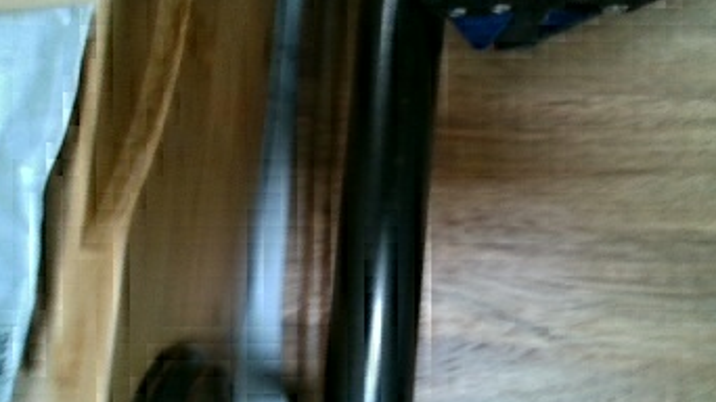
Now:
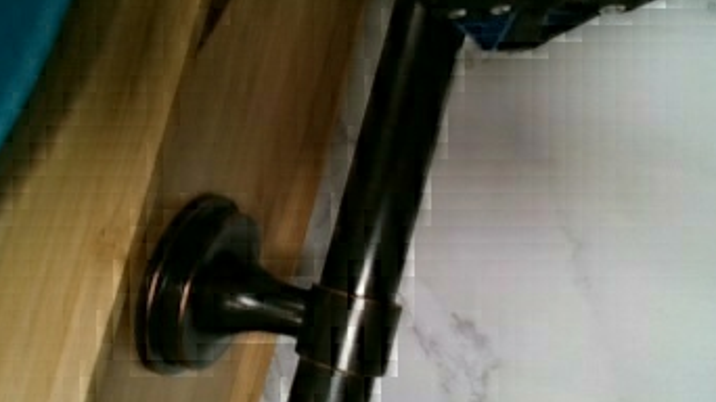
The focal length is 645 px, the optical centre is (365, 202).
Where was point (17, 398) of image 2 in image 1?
out of view
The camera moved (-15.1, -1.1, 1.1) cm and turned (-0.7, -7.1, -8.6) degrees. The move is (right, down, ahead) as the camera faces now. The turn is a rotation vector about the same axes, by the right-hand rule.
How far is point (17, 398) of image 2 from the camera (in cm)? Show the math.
In image 1: out of view, so can't triangulate
Depth by eye ≈ 13.9 cm
